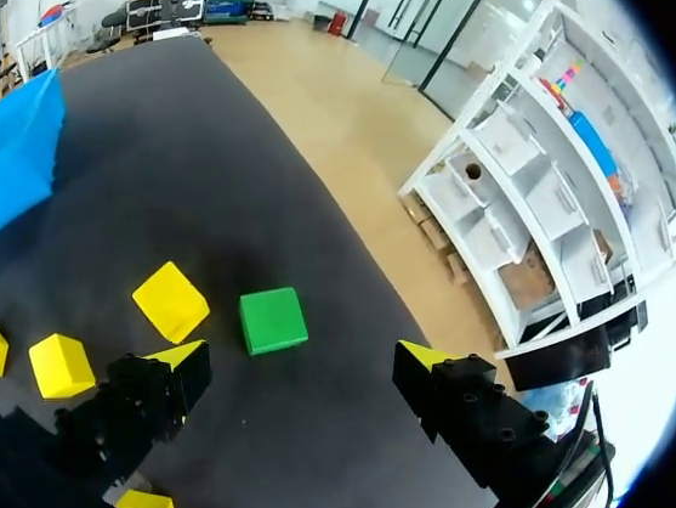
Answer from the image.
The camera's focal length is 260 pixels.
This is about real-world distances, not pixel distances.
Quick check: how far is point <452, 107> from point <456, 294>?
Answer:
2.24 m
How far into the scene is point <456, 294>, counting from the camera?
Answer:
1.20 m
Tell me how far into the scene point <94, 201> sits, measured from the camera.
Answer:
0.13 m
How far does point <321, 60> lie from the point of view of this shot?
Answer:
1.92 m
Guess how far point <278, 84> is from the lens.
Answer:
1.48 m
